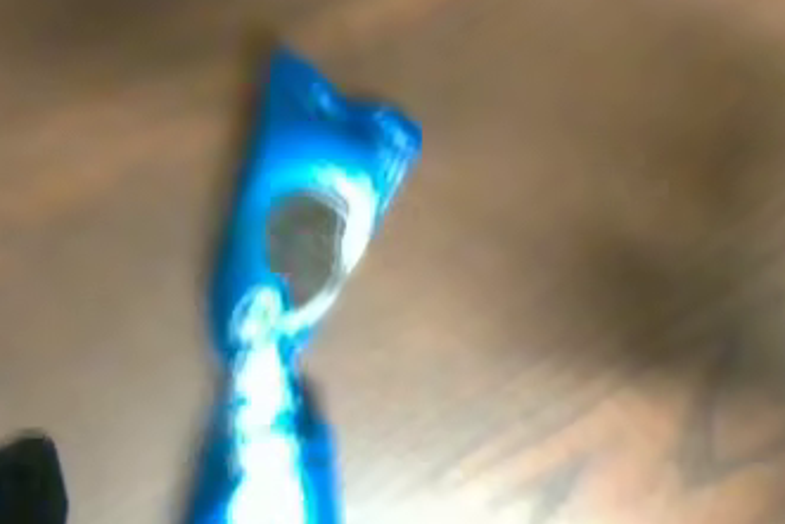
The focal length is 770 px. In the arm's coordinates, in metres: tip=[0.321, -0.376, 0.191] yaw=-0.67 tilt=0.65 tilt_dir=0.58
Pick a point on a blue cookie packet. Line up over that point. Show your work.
Blue cookie packet: at (285, 373)
Where the gripper would land: (299, 381)
Error right in the image ≈ -0.007 m
Error up in the image ≈ 0.004 m
Image right, in the arm's axes = (cos(yaw), sin(yaw)) = (cos(-0.67), sin(-0.67)) = (0.784, -0.621)
Image up, in the arm's axes = (-sin(yaw), cos(yaw)) = (0.621, 0.784)
Move = error right × image right + error up × image up = -0.007 × (0.784, -0.621) + 0.004 × (0.621, 0.784) = (-0.003, 0.007) m
New position = tip + move = (0.321, -0.376) + (-0.003, 0.007) = (0.318, -0.369) m
Length of the move = √((-0.003)² + 0.007²) = 0.008 m
Lined up before the move (within 0.02 m)? 0.008 < 0.02, so yes
